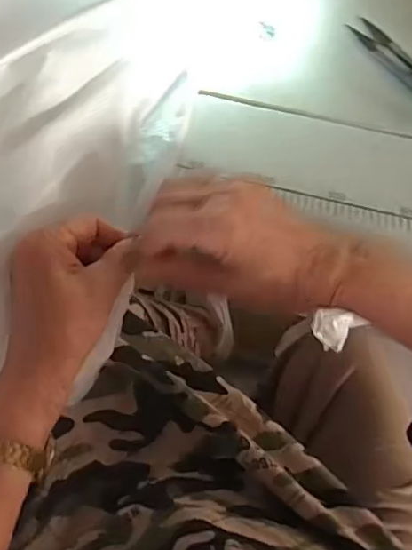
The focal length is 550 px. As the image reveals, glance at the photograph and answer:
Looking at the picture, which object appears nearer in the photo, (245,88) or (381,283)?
(381,283)

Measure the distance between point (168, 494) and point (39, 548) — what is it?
4.30 inches

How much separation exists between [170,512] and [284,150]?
0.279 meters

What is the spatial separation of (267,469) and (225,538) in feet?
0.249

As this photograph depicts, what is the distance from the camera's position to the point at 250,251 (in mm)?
309

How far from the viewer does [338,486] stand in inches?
19.12

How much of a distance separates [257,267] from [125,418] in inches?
10.20

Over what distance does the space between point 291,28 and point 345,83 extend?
0.064 meters

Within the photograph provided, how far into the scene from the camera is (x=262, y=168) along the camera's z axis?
0.393 meters

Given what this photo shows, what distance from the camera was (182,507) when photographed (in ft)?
1.382

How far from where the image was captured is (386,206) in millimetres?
392

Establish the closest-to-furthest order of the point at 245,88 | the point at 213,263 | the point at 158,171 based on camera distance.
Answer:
the point at 213,263 < the point at 158,171 < the point at 245,88

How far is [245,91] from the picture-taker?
41.4 centimetres

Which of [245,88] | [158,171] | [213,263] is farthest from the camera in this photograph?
[245,88]

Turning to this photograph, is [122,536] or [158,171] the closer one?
[158,171]

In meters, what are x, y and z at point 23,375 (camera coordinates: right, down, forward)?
(-0.102, 0.055, 0.303)

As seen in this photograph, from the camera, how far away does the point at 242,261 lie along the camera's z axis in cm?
31.2

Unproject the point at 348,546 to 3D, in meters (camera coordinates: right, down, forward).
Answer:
(0.102, 0.196, 0.427)

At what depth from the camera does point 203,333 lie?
861 mm

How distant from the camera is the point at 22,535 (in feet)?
1.499

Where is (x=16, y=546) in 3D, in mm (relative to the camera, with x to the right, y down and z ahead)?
(-153, 217, 449)

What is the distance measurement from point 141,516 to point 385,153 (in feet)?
1.056
